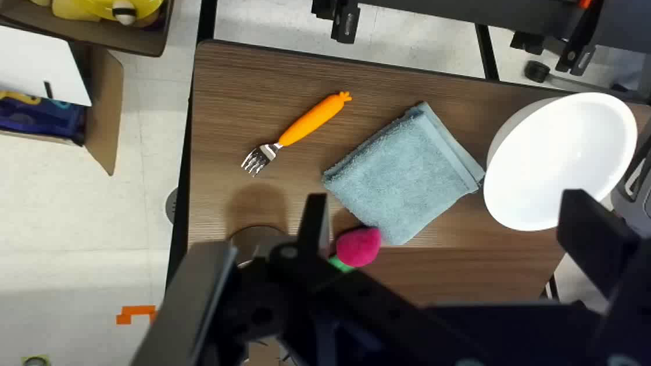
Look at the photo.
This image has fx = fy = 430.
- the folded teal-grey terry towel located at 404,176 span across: 6.8in.
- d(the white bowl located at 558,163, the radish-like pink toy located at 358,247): 12.2in.
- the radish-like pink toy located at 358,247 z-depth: 23.5in.
